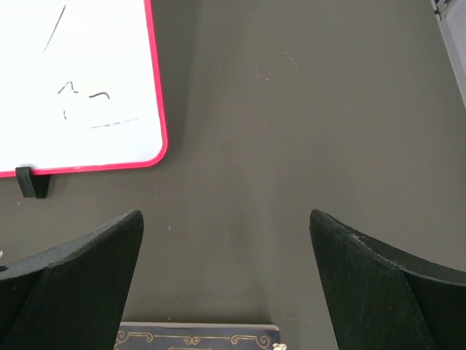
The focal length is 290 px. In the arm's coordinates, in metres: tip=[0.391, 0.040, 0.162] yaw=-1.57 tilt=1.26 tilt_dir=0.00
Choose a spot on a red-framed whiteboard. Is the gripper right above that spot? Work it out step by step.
Red-framed whiteboard: at (81, 101)
Going straight down, the gripper lands at: (227, 252)
Offset right in the image ≈ -0.135 m
Offset up in the image ≈ 0.127 m
Image right, in the arm's axes = (cos(yaw), sin(yaw)) = (cos(-1.57), sin(-1.57)) = (0.001, -1.000)
Image up, in the arm's axes = (-sin(yaw), cos(yaw)) = (1.000, 0.001)
Move = offset right · image right + offset up · image up = -0.135 · (0.001, -1.000) + 0.127 · (1.000, 0.001) = (0.127, 0.135) m
Goal = tip + move = (0.391, 0.040) + (0.127, 0.135) = (0.518, 0.175) m
Length of the move = √(0.127² + 0.135²) = 0.185 m
Lined up (within 0.02 m)? 0.185 ≥ 0.02, so no
